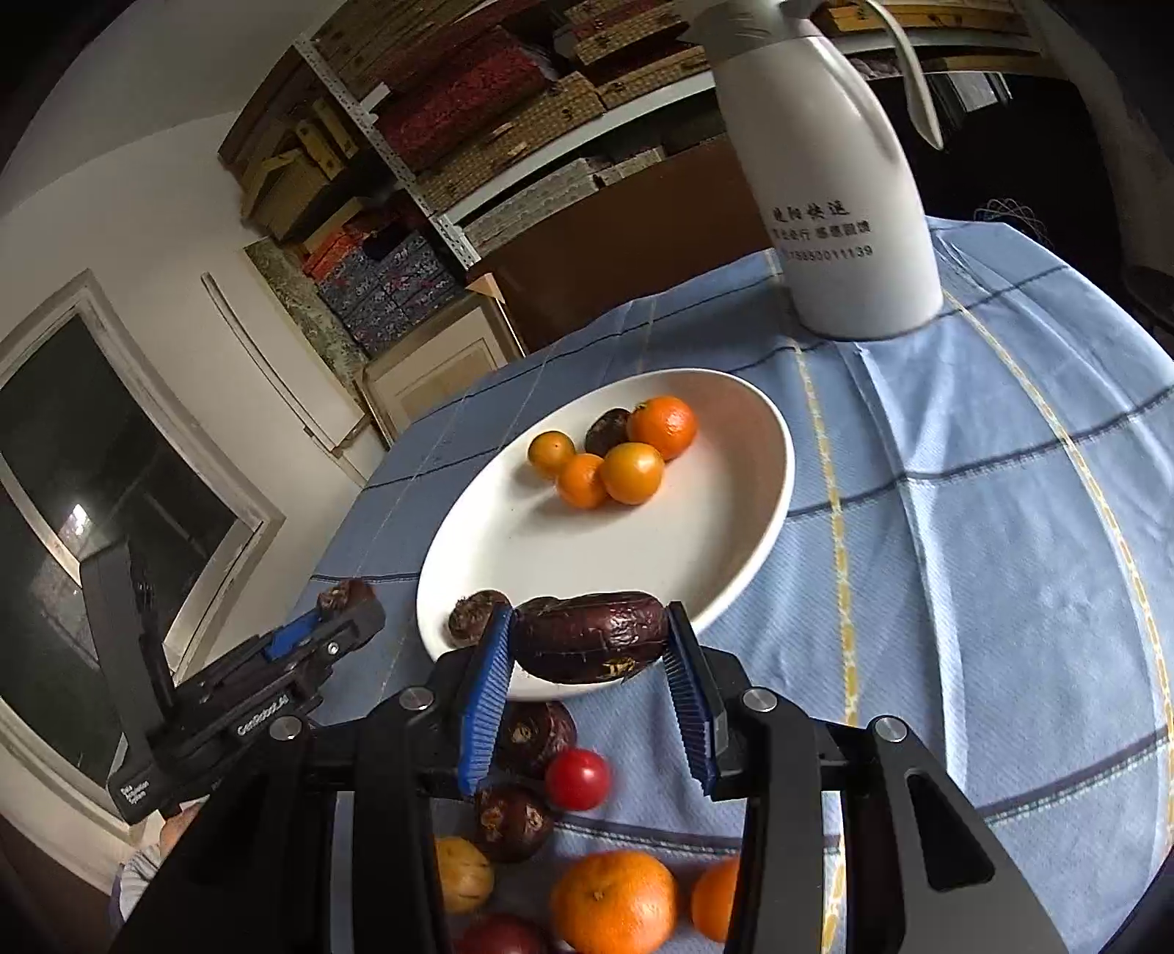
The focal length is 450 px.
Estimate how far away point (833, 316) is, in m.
0.29
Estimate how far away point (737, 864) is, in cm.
10.5
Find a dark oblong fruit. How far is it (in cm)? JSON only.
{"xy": [590, 633], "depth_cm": 10.5}
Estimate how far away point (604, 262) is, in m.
1.05
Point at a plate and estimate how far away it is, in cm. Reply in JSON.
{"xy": [732, 527], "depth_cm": 23.0}
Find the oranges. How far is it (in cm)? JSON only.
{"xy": [632, 470], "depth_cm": 26.7}
